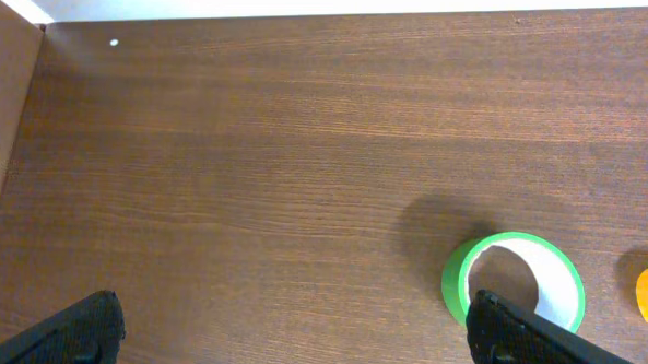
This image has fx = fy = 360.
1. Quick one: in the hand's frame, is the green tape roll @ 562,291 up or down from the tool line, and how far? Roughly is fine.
128 millimetres down.
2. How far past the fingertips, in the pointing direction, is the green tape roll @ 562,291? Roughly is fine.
142 millimetres.
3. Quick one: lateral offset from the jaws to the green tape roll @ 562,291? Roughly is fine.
209 millimetres right.
